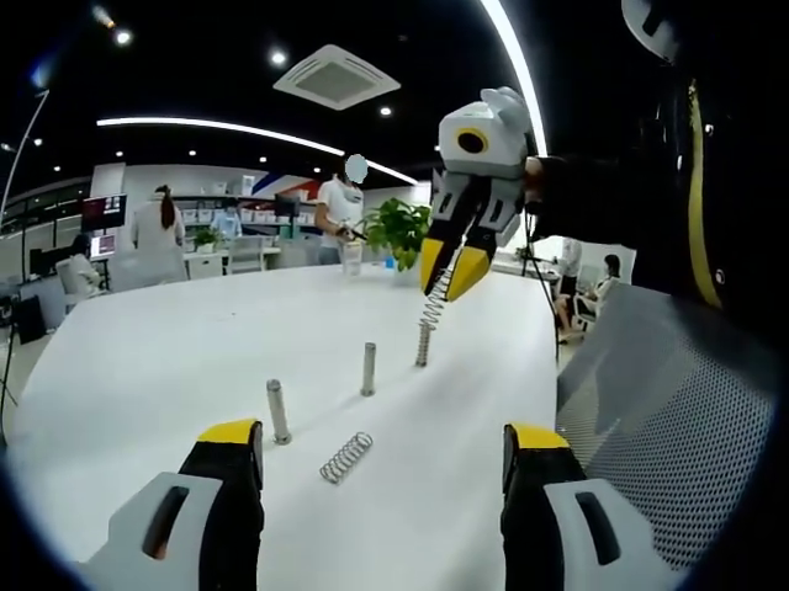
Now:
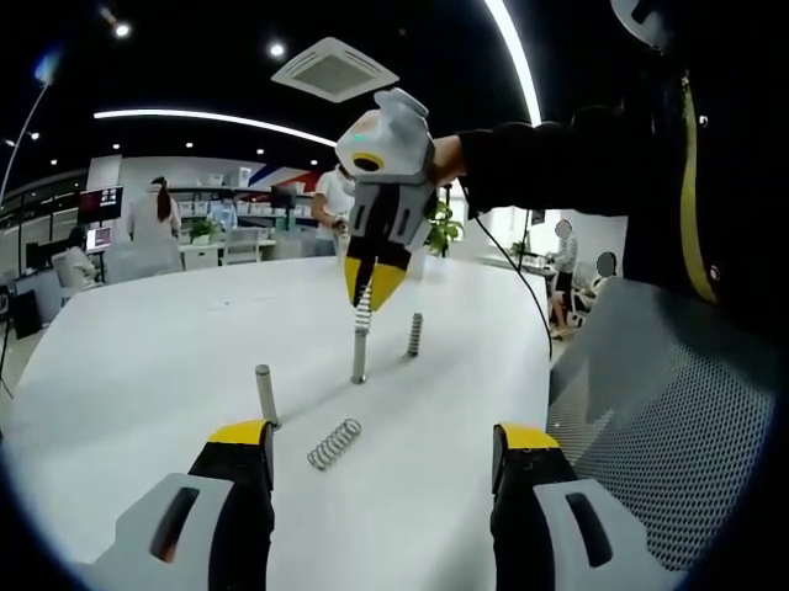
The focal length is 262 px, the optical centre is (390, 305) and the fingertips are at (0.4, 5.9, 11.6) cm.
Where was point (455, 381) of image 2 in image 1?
[464, 390]
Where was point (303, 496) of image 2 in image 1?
[316, 509]
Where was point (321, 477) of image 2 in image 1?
[333, 490]
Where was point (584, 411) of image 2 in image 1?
[591, 419]
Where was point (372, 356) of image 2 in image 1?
[382, 368]
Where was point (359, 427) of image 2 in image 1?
[370, 440]
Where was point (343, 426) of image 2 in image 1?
[354, 439]
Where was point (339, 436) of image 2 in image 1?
[351, 449]
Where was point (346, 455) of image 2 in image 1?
[358, 468]
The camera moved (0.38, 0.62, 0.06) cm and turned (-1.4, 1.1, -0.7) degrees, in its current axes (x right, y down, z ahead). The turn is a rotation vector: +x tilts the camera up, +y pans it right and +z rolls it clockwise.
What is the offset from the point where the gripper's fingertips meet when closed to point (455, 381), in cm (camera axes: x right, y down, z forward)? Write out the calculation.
Match in image 1: (464, 390)
Lens distortion: small
Without the rotation = (464, 390) rotated by (1.4, -1.1, 0.7) degrees = (457, 383)
Shift in x = 457 − 455 = 2 px, too small to triangulate
Estimated depth ≈ 29.6 cm
Right of the camera ≈ 7.8 cm
Down from the camera ≈ 9.0 cm
From the fingertips = (right, down, depth) − fingertips = (7.8, 9.0, 29.6) − (0.4, 5.9, 11.6) = (7.4, 3.1, 18.0) cm
Between the fingers? no
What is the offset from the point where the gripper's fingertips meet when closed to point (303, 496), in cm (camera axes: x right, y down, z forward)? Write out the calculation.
Match in image 1: (316, 509)
Lens distortion: too large to triangulate
Estimated depth ≈ 13.0 cm
Right of the camera ≈ -5.6 cm
Down from the camera ≈ 12.5 cm
From the fingertips = (right, down, depth) − fingertips = (-5.6, 12.5, 13.0) − (0.4, 5.9, 11.6) = (-6.0, 6.6, 1.4) cm
Between the fingers? no
